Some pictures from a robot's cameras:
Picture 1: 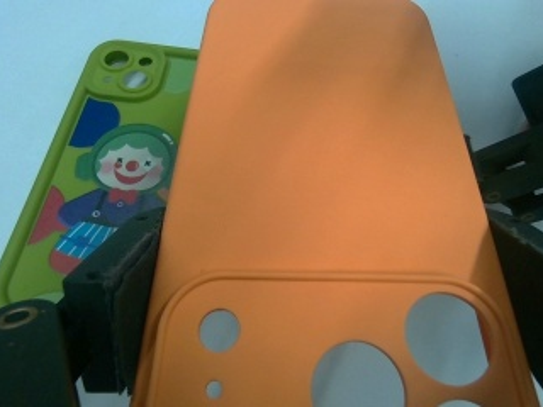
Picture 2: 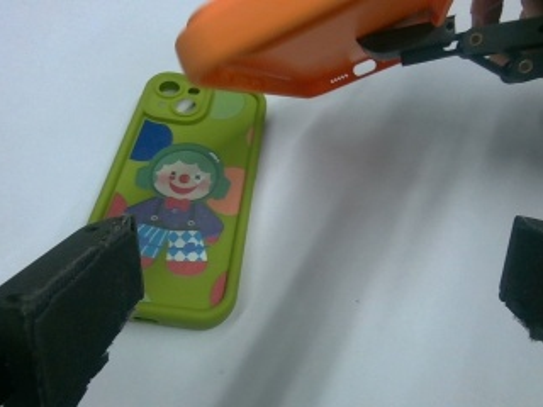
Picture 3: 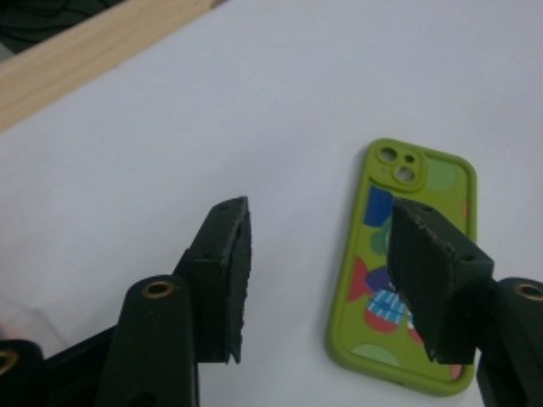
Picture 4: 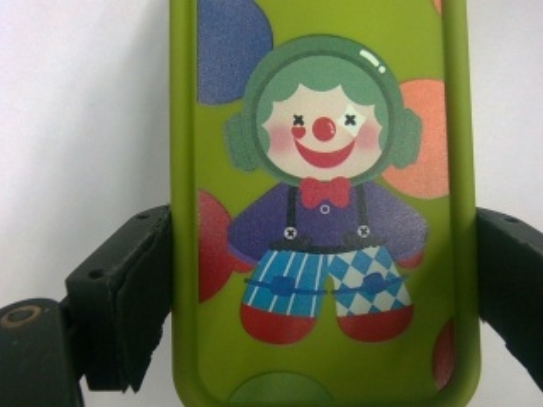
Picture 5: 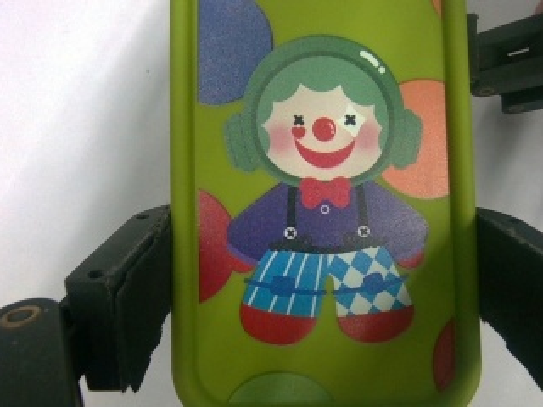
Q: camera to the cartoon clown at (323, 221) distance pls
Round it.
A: Around 8 centimetres.
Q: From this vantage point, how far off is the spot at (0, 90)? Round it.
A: Around 16 centimetres.
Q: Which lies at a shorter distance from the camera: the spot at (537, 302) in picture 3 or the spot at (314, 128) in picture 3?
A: The spot at (537, 302) in picture 3.
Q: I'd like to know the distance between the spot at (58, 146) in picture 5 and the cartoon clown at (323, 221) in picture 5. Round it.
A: Around 13 centimetres.
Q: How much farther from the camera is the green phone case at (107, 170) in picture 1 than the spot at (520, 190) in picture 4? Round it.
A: 3 centimetres.
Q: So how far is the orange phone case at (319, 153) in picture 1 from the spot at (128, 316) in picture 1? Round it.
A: Around 5 centimetres.
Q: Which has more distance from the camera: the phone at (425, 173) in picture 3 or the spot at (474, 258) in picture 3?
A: The phone at (425, 173) in picture 3.
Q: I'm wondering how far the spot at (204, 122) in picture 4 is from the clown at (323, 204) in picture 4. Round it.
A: Around 3 centimetres.
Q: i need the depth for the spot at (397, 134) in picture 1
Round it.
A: Around 9 centimetres.
